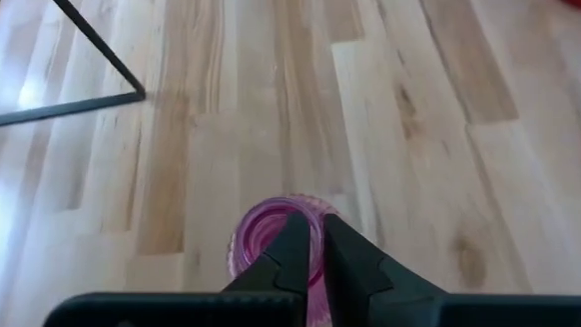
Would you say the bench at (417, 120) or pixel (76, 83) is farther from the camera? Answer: Of the bench at (417, 120) and pixel (76, 83), the one with the larger depth is pixel (76, 83).
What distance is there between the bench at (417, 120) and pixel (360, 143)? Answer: The bench at (417, 120) and pixel (360, 143) are 48 millimetres apart.
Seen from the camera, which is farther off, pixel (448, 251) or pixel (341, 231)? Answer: When pixel (448, 251) and pixel (341, 231) are compared by camera distance, the farther is pixel (448, 251).
